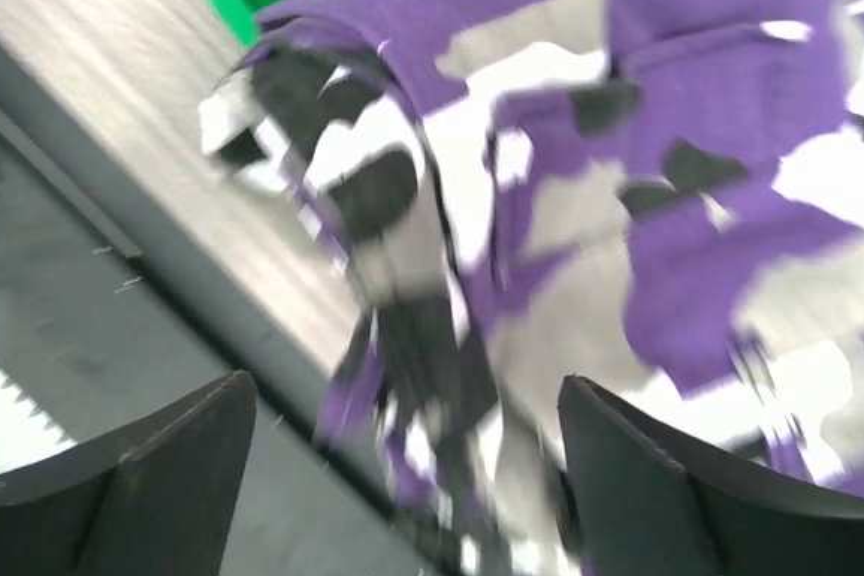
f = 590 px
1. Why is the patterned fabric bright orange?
It isn't orange; it's purple, black, white and grey.
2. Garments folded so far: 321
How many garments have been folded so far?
So far, 321 garments have been folded.
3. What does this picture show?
A blurry close view shows two dark gripper fingers near a bunched-up, camouflage-patterned cloth on a pale surface.
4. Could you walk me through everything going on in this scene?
A crumpled piece of fabric with a camouflage-like pattern of purple, black, white and grey lies across a pale surface. Two dark gripper fingers reach in from the bottom corners, and a bit of something bright green shows at the top. The left side shows a dark grey area beyond the pale surface, and much of the image is blurry.
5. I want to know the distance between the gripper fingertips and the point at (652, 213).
12.3 cm from the fingertips.
